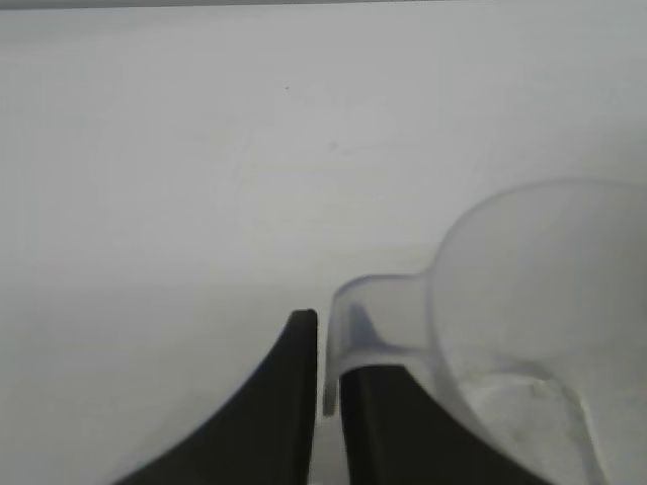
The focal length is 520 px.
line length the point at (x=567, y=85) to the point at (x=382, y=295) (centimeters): 17.2
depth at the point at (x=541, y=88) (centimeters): 27.7
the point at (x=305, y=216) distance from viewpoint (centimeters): 22.0
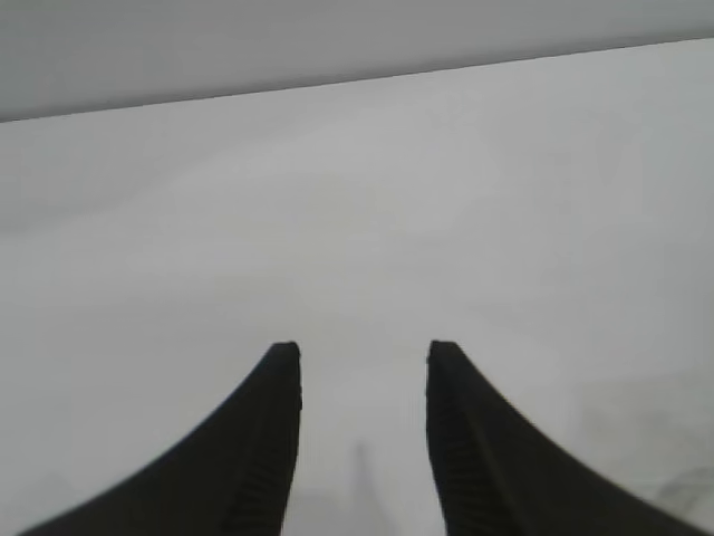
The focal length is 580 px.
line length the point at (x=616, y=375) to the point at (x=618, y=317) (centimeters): 3.3
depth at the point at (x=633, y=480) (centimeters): 27.3
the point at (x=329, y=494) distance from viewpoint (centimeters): 28.4
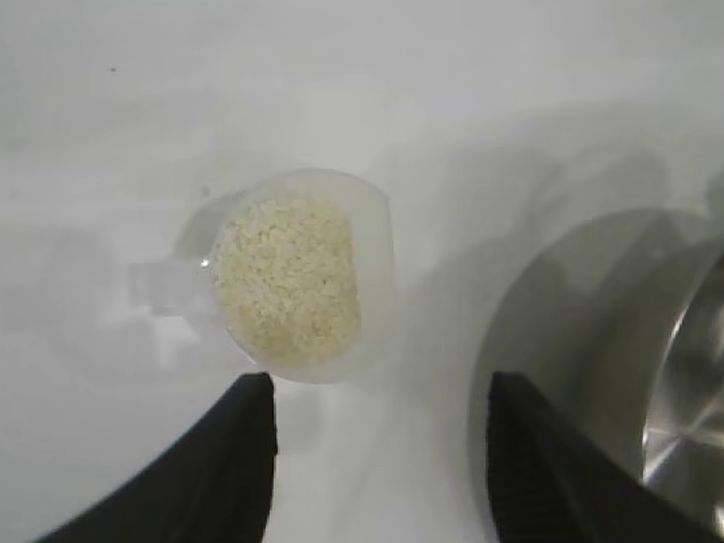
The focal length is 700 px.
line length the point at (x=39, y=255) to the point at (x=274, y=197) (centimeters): 9.5
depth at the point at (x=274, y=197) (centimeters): 24.8
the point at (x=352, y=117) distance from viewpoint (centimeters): 31.2
